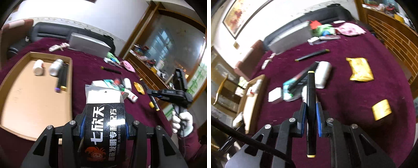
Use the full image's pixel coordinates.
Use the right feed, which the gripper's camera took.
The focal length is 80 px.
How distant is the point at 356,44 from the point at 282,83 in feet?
1.126

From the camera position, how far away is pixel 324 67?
0.220m

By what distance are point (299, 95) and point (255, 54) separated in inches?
65.74

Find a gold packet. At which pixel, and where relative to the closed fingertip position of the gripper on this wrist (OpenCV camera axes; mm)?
(359,70), offset (125, -75, 44)

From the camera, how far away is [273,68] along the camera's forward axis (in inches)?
16.43

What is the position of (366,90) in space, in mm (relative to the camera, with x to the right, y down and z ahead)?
(138, 15, 163)

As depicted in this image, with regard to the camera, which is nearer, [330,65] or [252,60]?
[330,65]

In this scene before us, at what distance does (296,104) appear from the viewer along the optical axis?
0.748ft

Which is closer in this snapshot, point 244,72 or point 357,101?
point 357,101

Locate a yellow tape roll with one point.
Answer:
(381, 109)

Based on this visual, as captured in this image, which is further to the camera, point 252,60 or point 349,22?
point 252,60

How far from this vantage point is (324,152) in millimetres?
127

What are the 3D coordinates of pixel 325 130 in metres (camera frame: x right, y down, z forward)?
(0.014, 0.043, 0.066)

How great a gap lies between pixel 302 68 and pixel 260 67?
42.6 cm

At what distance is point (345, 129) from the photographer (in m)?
0.065

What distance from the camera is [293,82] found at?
21.9 cm

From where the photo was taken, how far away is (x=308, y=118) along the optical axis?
0.327 ft

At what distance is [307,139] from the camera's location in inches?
3.66

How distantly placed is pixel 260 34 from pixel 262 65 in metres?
1.542
